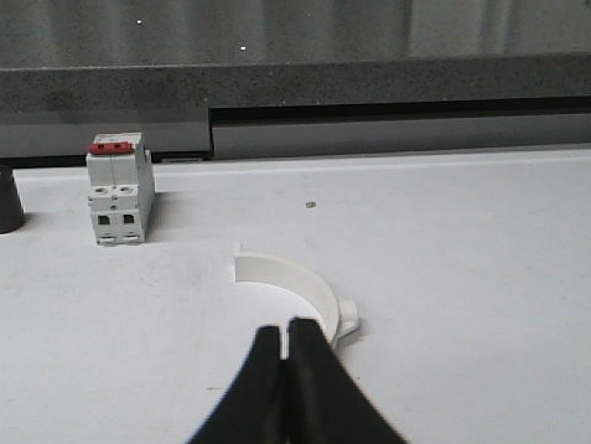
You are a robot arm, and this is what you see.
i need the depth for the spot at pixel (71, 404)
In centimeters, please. 33.2 centimeters
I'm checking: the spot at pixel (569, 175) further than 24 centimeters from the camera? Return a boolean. true
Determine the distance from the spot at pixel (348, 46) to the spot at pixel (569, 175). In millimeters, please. 232 millimeters
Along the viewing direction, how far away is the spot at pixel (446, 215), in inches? 19.7 inches
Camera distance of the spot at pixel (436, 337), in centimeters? 37.5 centimeters
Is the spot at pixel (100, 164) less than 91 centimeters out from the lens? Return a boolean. true
